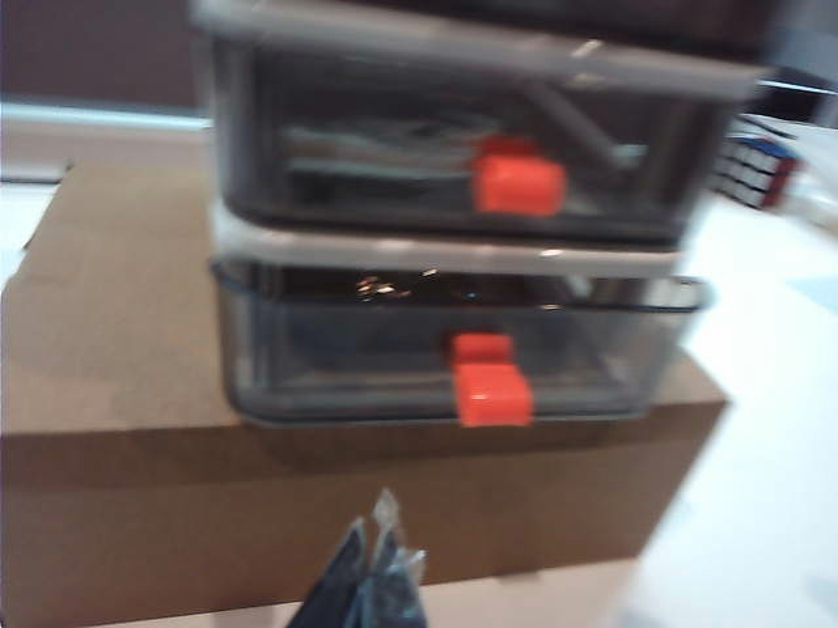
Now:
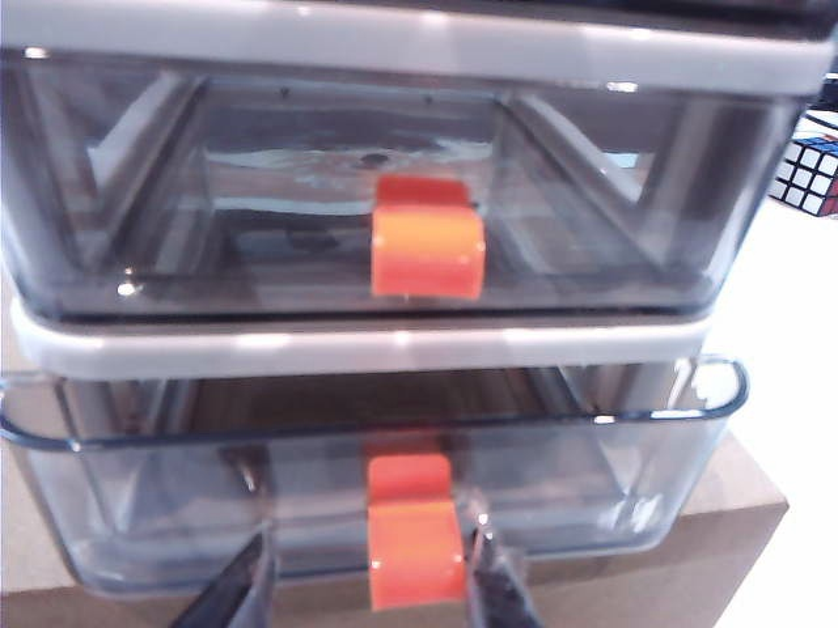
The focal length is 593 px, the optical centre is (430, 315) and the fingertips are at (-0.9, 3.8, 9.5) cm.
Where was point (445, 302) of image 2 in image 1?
[515, 224]
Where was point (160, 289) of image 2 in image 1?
[329, 202]
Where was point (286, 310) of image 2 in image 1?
[410, 224]
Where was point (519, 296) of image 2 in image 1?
[562, 225]
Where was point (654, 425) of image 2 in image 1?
[651, 314]
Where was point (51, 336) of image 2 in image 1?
[253, 229]
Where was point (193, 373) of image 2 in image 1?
[347, 264]
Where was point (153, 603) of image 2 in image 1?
[286, 442]
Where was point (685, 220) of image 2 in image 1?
[669, 180]
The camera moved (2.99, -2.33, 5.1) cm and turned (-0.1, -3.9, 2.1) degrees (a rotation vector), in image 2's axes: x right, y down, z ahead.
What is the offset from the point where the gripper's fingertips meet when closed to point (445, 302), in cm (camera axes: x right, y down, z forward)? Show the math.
Match in image 1: (515, 224)
Lens distortion: small
With the camera's turn undone = (515, 224) rotated by (0.1, 3.9, -2.1) degrees = (553, 218)
Shift in x = 553 − 445 = 108 px
Pixels from centre = 553 − 430 = 123 px
Depth = (focal length × move right − pixels from centre × move ahead) ÷ shift = (593 × 2.99 − 123 × 5.1) ÷ 108 = (1773.07 − 627.3) ÷ 108 = 1145.77 ÷ 108 = 10.6 cm
Right of the camera = (x − centre x) × depth ÷ focal length = (445 − 430) × 10.6 ÷ 593 = 0.3 cm
Down from the camera = (y − centre y) × depth ÷ focal length = (302 − 315) × 10.6 ÷ 593 = -0.2 cm
From the fingertips = (right, down, depth) − fingertips = (0.3, -0.2, 10.6) − (-0.9, 3.8, 9.5) = (1.2, -4.0, 1.1) cm
Would the fingertips close on that exact spot? no
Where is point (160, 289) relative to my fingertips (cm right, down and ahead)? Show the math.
Match in image 1: (329, 202)
Lens distortion: small
With the camera's turn undone = (329, 202) rotated by (0.1, 3.9, -2.1) degrees = (366, 205)
Shift in x = 366 − 160 = 206 px
Pixels from centre = 366 − 430 = -64 px
Depth = (focal length × move right − pixels from centre × move ahead) ÷ shift = (593 × 2.99 − (-64) × 5.1) ÷ 206 = (1773.07 − (-326.4)) ÷ 206 = 2099.47 ÷ 206 = 10.2 cm
Right of the camera = (x − centre x) × depth ÷ focal length = (160 − 430) × 10.2 ÷ 593 = -4.6 cm
Down from the camera = (y − centre y) × depth ÷ focal length = (289 − 315) × 10.2 ÷ 593 = -0.4 cm
From the fingertips = (right, down, depth) − fingertips = (-4.6, -0.4, 10.2) − (-0.9, 3.8, 9.5) = (-3.7, -4.2, 0.7) cm
Would the fingertips close on that exact spot? no
